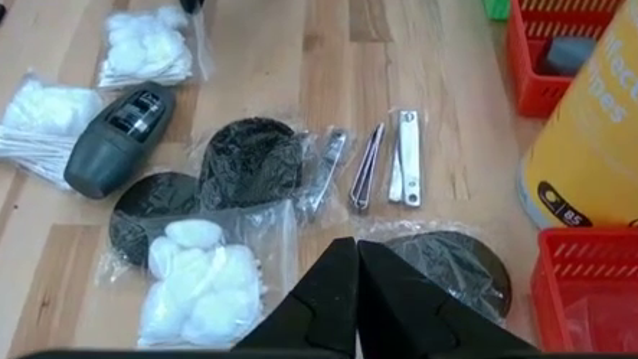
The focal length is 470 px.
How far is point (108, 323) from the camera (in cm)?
30.2
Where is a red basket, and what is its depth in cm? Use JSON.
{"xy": [562, 7], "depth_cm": 39.8}
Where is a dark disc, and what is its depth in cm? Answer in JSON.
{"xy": [159, 196], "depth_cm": 34.3}
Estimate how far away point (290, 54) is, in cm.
42.7
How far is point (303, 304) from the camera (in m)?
0.07
